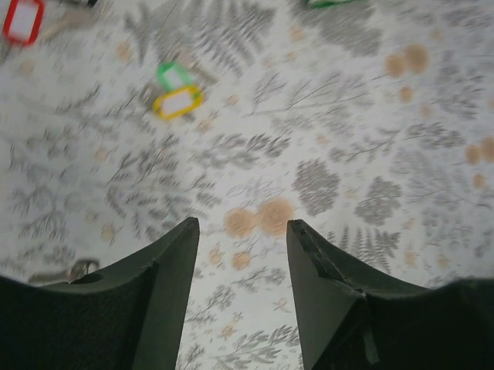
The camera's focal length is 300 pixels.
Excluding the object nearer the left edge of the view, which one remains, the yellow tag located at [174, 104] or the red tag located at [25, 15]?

the yellow tag

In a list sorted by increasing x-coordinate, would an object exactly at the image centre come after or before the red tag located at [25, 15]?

after

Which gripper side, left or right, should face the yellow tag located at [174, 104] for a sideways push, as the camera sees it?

left

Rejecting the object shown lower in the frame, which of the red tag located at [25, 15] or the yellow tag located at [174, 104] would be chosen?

the red tag

